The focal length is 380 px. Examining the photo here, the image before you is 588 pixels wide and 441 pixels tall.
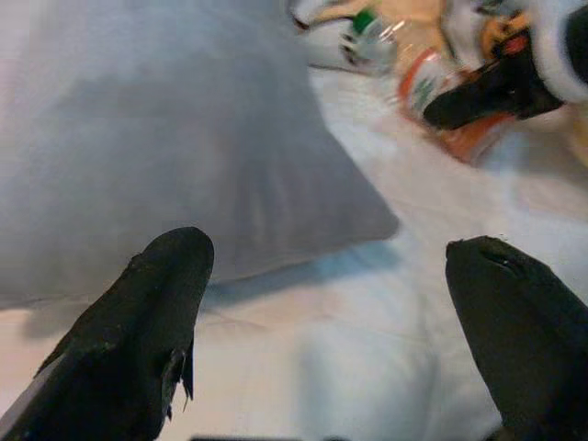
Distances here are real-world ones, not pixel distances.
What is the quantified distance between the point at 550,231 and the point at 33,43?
36.5 cm

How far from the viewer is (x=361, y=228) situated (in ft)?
0.678

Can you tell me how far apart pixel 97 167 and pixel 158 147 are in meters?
0.030

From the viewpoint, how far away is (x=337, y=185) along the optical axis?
0.203m

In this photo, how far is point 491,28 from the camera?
331 mm

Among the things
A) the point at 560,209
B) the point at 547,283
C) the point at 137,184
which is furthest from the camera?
the point at 560,209

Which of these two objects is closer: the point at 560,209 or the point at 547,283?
the point at 547,283

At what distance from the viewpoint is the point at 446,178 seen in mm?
303

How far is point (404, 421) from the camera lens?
231 millimetres

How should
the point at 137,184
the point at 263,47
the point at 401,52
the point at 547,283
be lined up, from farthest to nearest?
the point at 401,52 > the point at 263,47 > the point at 137,184 > the point at 547,283

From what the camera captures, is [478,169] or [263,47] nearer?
[263,47]

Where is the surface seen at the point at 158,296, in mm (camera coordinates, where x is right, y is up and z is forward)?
(-25, -13, 69)

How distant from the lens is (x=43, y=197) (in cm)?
17.8

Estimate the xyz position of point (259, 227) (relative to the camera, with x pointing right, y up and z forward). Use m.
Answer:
(-0.019, -0.002, 0.191)

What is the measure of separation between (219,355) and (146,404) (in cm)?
18.8

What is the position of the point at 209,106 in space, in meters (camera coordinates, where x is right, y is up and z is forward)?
(-0.042, 0.057, 0.182)

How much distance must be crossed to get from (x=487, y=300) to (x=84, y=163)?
0.177 meters

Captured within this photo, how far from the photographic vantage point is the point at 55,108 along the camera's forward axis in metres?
0.184

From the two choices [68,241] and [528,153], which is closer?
[68,241]

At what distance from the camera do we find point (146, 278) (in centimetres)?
7.2

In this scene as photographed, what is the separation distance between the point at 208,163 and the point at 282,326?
0.411ft

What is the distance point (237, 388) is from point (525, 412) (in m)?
0.193

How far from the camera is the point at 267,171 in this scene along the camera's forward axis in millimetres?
188
